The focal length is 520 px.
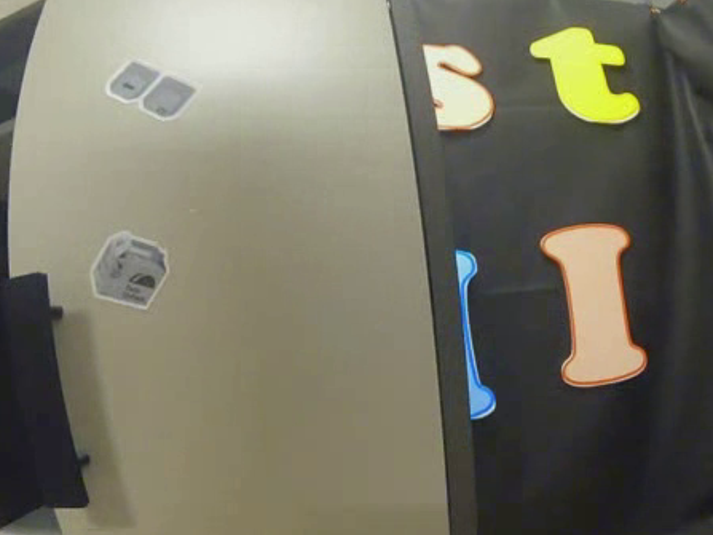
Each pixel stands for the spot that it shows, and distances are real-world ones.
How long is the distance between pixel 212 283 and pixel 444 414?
0.493 ft

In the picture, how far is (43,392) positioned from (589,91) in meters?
1.020

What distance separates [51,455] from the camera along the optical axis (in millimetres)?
208

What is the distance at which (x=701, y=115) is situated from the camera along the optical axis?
32.22 inches

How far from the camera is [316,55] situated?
283 mm

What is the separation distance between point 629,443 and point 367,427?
2.284 feet

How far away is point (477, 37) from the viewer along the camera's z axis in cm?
92.1

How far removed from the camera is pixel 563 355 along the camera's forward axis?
75.1 centimetres

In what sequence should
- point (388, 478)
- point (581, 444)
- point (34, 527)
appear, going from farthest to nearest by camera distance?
point (581, 444), point (34, 527), point (388, 478)

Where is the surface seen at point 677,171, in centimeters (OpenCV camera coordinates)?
(61.0, -24.8, 83.1)

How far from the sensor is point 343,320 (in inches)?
10.41

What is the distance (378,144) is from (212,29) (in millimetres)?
136

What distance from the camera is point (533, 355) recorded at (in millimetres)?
750

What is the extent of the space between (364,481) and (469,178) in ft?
2.209

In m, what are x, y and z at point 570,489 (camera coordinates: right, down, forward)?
(0.360, 0.401, 0.704)

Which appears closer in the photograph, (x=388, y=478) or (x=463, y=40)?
(x=388, y=478)

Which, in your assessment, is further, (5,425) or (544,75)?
(544,75)

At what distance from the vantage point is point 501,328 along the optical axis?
2.491 ft

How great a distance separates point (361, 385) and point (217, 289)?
0.314 ft

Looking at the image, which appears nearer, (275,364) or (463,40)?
(275,364)

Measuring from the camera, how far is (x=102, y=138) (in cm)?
25.5

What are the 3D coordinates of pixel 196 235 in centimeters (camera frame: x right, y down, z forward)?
(-8.4, -2.2, 25.9)

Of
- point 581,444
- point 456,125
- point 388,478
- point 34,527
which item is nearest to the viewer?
point 388,478
